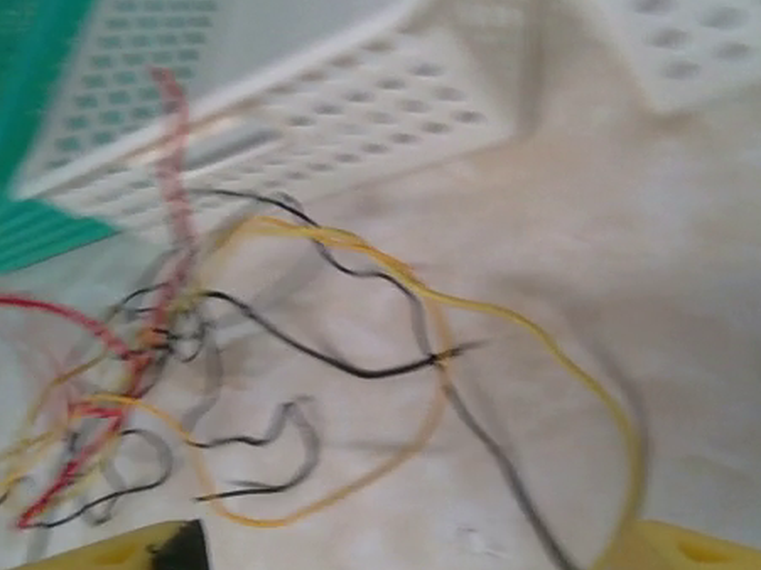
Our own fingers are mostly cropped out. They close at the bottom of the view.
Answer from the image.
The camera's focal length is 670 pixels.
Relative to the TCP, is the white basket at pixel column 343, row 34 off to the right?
No.
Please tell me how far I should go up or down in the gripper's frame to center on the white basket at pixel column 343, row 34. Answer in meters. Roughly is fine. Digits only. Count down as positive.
-0.06
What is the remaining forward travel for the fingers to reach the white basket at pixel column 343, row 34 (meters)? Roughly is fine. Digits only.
0.16
